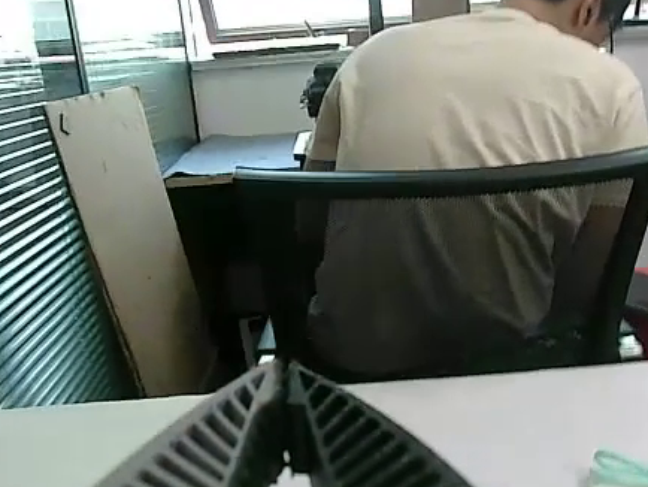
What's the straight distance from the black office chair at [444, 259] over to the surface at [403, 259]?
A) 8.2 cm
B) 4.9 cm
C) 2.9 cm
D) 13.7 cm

B

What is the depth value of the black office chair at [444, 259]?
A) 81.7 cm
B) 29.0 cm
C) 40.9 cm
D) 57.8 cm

A

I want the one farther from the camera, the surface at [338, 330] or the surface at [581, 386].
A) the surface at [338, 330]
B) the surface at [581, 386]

A

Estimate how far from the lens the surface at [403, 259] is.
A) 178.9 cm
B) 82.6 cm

B

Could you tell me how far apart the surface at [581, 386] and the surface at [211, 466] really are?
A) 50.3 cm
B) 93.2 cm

A

